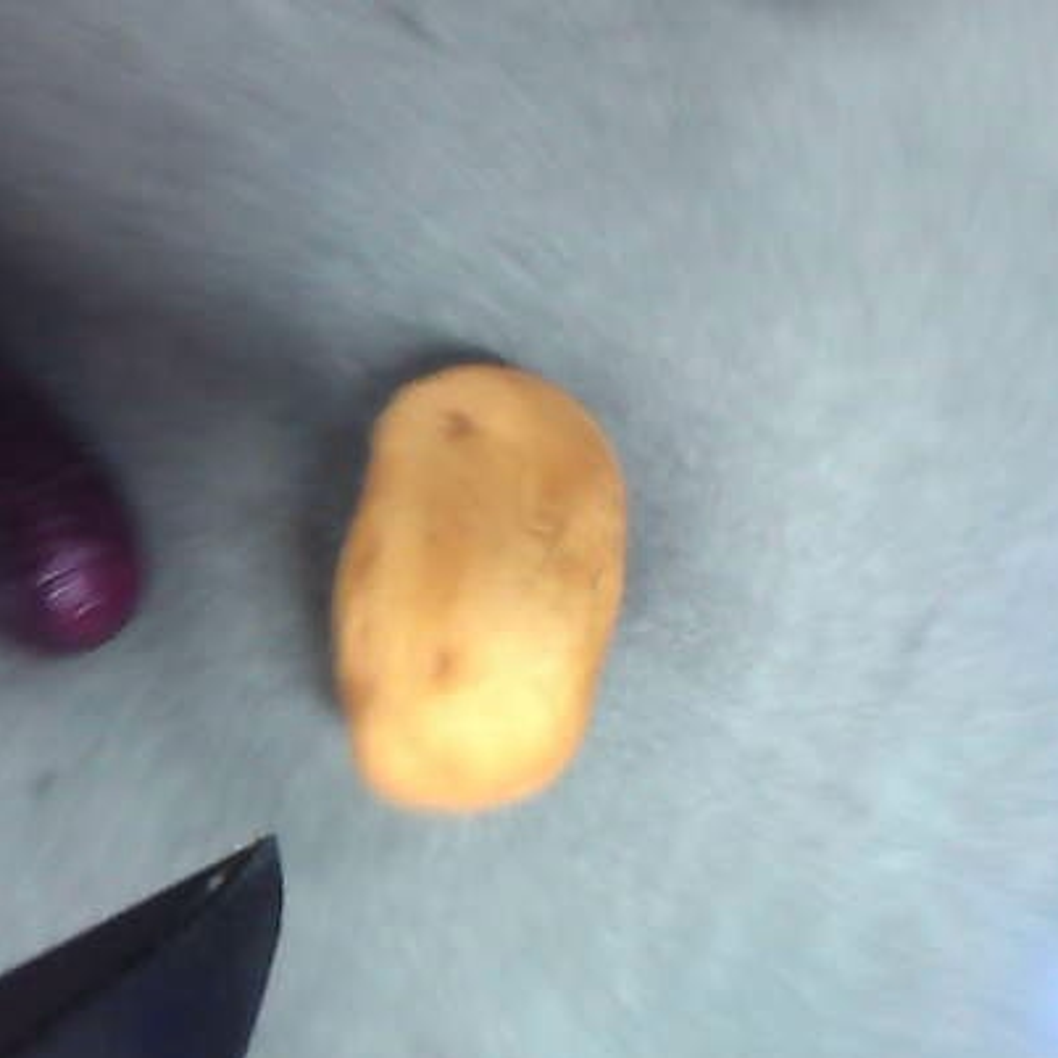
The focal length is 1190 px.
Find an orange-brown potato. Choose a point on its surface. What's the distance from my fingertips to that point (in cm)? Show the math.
Where the fingertips would meet: at (687, 874), depth ≈ 13.3 cm
Orange-brown potato: at (485, 559), depth ≈ 23.4 cm
Ahead = object depth − fingertip depth = 23.4 − 13.3 = 10.1 cm
Right of the fingertips ≈ -4.0 cm
Down from the fingertips ≈ -4.1 cm
Distance = √(ahead² + right² + down²) = √(10.1² + (-4.0)² + (-4.1)²) = 11.6 cm
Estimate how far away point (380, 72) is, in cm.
28.5
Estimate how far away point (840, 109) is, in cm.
29.6
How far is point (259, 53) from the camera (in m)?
0.28
